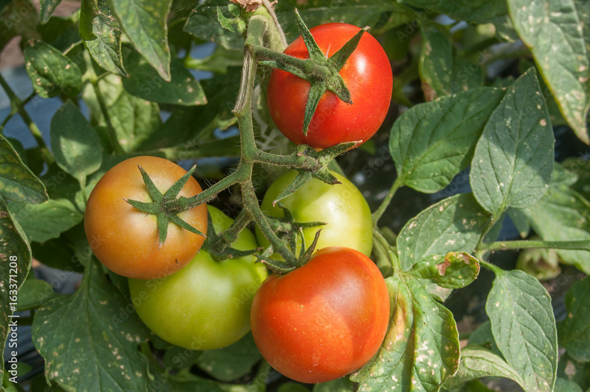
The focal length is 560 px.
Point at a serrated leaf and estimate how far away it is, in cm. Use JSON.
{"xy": [514, 150], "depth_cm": 32.0}
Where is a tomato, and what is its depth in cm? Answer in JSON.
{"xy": [203, 296], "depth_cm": 29.2}
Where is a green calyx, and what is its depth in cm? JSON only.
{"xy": [315, 68], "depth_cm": 24.0}
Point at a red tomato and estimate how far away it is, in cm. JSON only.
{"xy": [322, 316], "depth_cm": 25.6}
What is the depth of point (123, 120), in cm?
42.6
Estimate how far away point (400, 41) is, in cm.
43.6
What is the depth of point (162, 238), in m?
0.249
